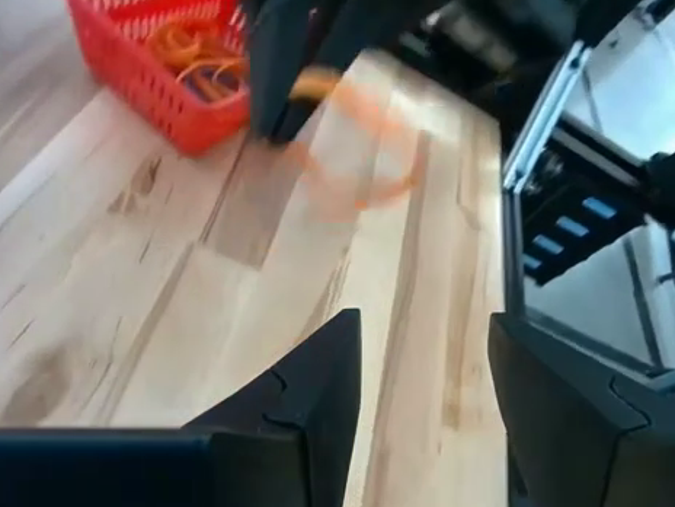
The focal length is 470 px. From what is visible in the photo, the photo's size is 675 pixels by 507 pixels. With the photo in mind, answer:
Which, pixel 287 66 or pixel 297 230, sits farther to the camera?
pixel 297 230

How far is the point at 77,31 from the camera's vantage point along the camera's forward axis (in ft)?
0.94

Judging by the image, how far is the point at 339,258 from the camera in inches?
12.46

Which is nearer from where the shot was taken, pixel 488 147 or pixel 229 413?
pixel 229 413

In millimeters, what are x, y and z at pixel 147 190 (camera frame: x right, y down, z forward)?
(-109, -37, 284)

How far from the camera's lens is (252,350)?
25.8 centimetres

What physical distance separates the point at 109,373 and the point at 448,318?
210mm

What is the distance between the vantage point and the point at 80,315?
0.23 m

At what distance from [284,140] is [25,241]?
0.552ft

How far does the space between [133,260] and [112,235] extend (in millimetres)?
18

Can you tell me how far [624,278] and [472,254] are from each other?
82.44 inches

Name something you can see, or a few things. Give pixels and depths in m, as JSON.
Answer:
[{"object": "red basket", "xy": [152, 79], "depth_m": 0.274}]

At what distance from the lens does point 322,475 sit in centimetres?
7.0

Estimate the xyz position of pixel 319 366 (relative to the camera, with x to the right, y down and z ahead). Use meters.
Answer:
(-0.003, 0.018, 0.078)

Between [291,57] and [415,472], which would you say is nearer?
[291,57]

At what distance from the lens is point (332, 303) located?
11.61 inches

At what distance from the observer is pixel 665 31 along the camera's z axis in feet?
13.44

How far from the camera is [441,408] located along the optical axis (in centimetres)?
28.6
